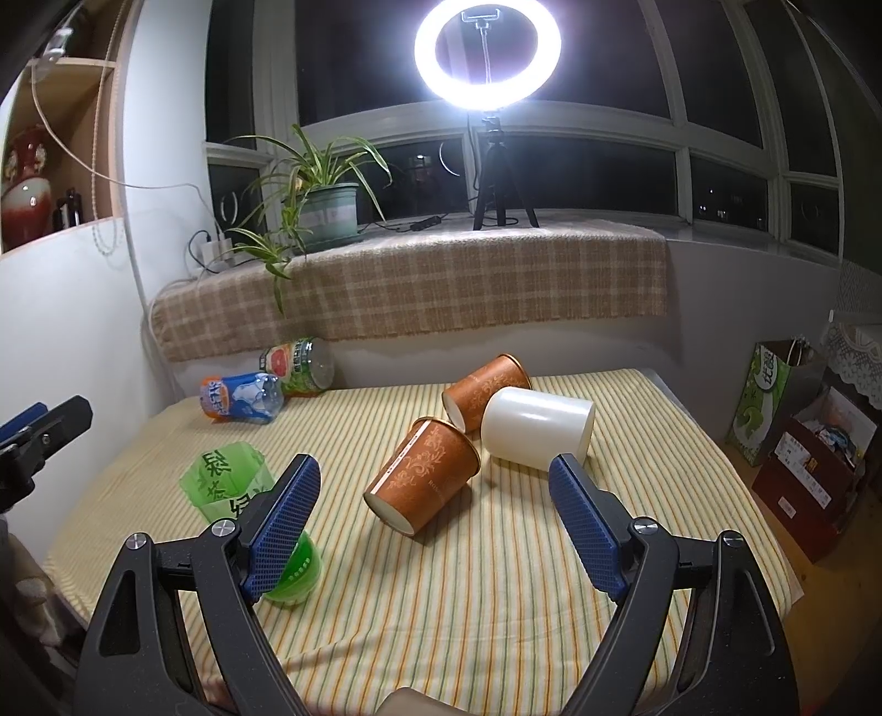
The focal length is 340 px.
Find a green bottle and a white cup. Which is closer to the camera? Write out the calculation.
Green bottle: at (235, 485), depth ~ 19.5 cm
White cup: at (538, 430), depth ~ 27.4 cm
Comparison: 19.5 < 27.4
Answer: green bottle
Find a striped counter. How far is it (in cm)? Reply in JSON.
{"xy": [496, 595], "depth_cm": 19.6}
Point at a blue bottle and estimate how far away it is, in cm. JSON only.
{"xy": [240, 397], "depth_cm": 40.5}
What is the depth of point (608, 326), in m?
0.471
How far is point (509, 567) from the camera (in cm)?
21.6
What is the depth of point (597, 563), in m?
0.070
